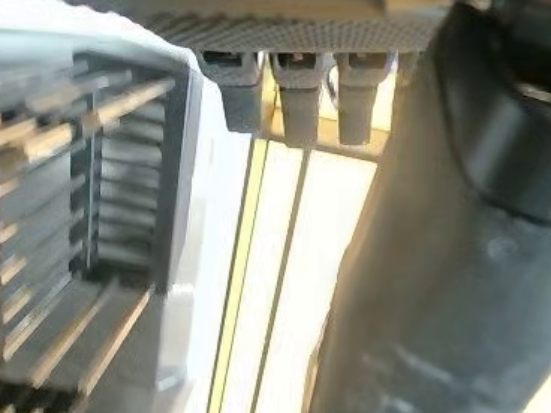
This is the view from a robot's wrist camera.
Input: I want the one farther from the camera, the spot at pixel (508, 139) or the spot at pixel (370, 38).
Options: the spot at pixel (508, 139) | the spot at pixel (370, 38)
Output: the spot at pixel (370, 38)
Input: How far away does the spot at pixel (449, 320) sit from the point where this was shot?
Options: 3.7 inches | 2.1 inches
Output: 2.1 inches
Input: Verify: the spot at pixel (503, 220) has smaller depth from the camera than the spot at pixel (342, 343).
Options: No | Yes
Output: Yes
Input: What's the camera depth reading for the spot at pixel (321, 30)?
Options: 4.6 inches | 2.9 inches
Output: 2.9 inches
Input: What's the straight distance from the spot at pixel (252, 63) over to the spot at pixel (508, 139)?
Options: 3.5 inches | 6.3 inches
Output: 3.5 inches
